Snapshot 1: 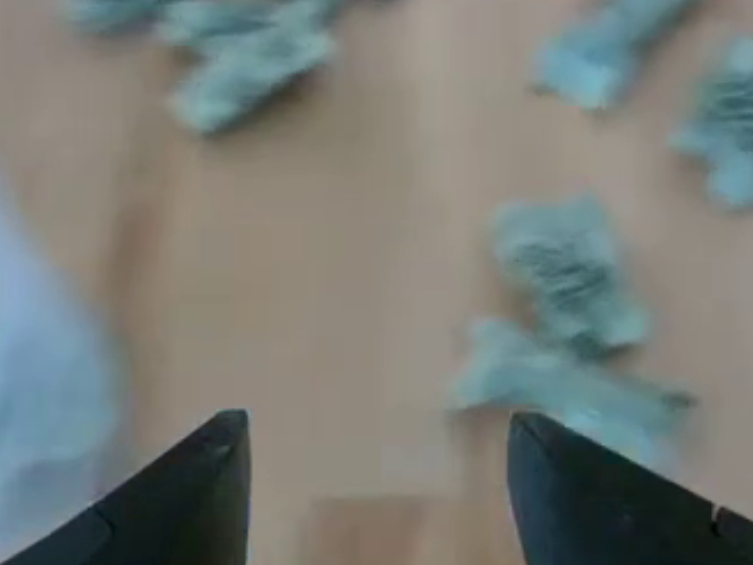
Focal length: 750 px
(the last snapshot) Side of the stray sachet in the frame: right.
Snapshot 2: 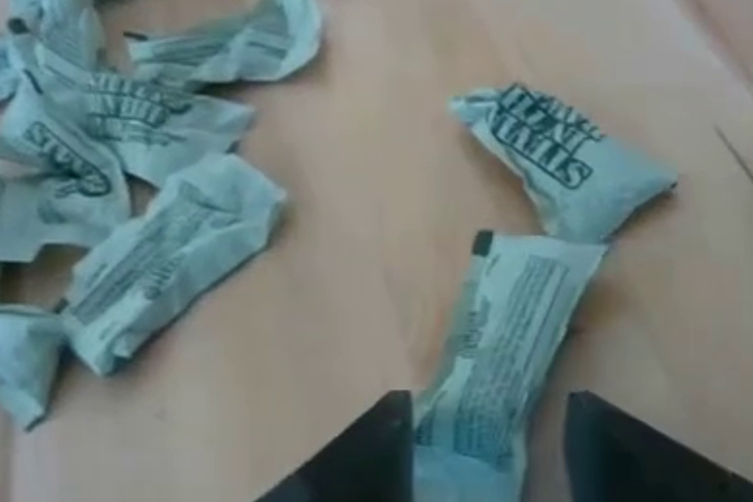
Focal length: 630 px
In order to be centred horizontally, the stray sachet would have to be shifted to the left.
